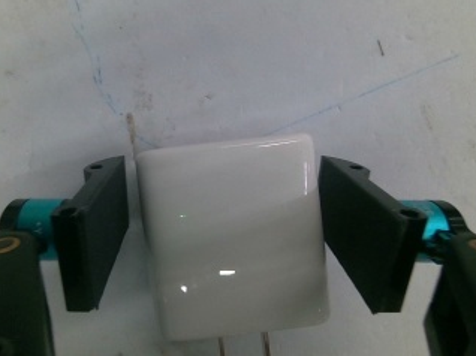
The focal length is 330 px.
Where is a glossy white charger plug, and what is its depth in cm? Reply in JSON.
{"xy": [231, 210], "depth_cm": 7.8}
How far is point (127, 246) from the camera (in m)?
0.108
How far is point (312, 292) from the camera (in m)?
0.079
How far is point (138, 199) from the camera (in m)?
0.095
